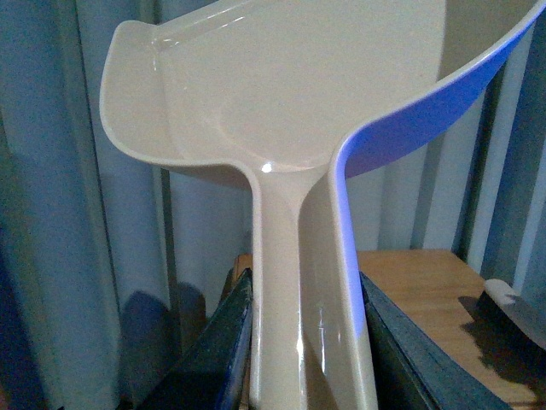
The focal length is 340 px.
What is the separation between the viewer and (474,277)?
2.247 feet

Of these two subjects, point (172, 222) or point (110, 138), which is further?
point (172, 222)

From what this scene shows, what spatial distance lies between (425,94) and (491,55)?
2.0 cm

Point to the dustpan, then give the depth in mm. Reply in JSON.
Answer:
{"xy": [291, 102], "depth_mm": 194}

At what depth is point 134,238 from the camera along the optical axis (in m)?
0.678

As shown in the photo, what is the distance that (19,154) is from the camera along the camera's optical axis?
0.568 metres

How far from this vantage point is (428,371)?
6.2 cm

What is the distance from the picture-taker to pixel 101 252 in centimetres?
72.2

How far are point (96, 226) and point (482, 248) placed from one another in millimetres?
828

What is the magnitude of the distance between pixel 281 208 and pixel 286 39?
14.6 centimetres

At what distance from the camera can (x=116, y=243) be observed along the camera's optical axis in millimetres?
678

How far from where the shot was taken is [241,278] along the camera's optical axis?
0.301 ft

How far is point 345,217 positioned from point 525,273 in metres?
0.825

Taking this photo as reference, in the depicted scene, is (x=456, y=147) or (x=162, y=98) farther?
(x=456, y=147)

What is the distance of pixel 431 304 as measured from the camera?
593mm

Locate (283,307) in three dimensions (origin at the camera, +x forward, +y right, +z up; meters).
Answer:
(0.091, 0.003, -0.026)

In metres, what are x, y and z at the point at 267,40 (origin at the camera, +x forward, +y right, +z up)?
(0.217, -0.003, 0.108)

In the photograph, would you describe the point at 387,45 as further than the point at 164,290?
No
